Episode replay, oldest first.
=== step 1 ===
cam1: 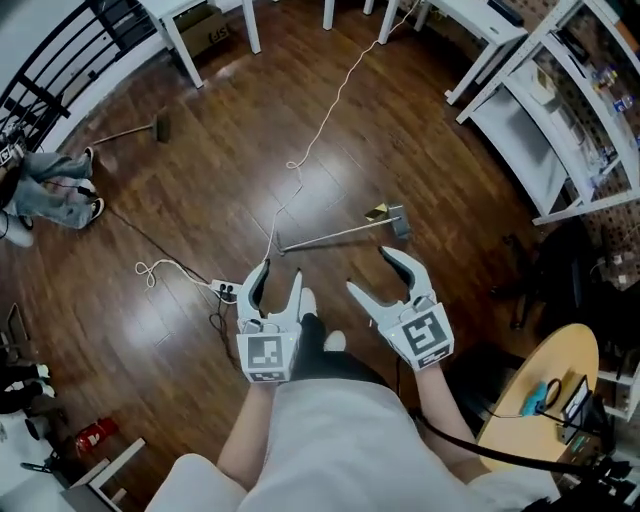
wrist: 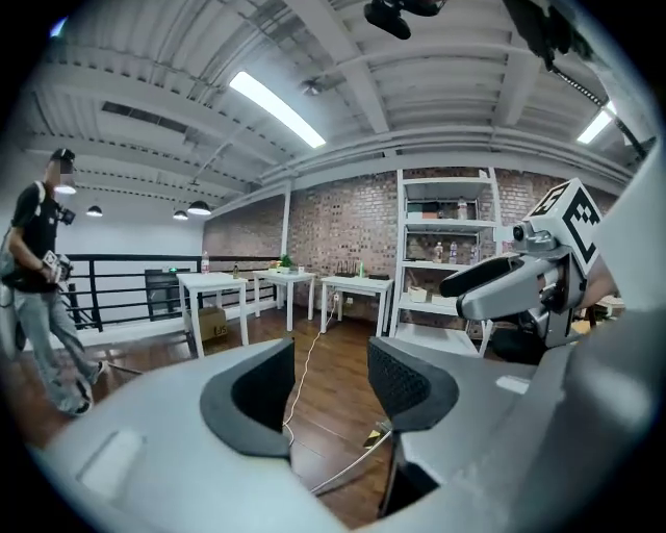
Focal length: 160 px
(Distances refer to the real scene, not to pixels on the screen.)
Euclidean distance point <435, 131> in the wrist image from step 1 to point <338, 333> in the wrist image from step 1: 9.3 feet
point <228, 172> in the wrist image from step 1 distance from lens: 10.0 feet
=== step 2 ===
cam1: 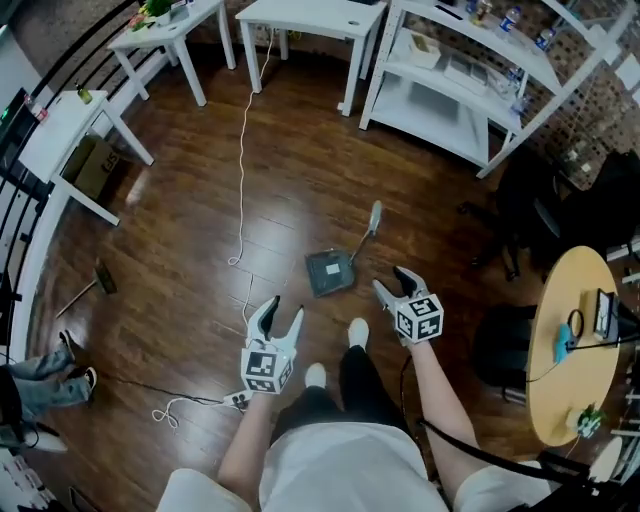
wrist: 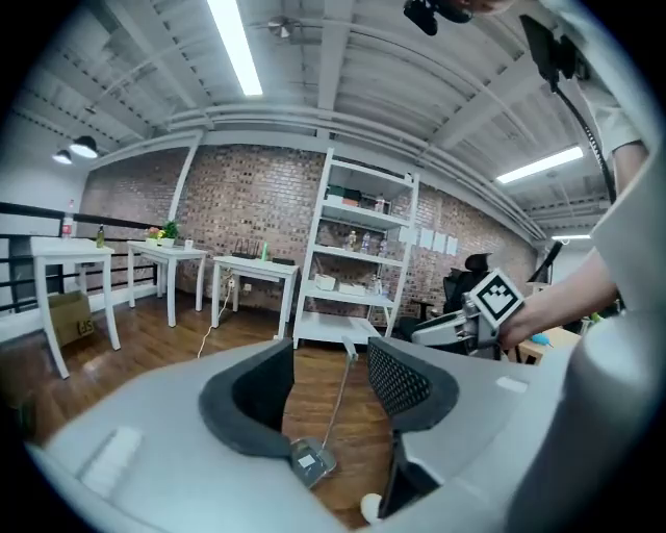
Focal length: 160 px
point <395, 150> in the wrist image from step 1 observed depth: 6.4 feet
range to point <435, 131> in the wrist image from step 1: 4.3 feet
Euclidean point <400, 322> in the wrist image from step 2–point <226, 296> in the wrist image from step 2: 7.1 feet
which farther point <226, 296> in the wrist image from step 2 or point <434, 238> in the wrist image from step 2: point <434, 238> in the wrist image from step 2
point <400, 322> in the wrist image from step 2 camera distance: 4.5 feet
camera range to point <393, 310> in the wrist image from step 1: 4.9 feet
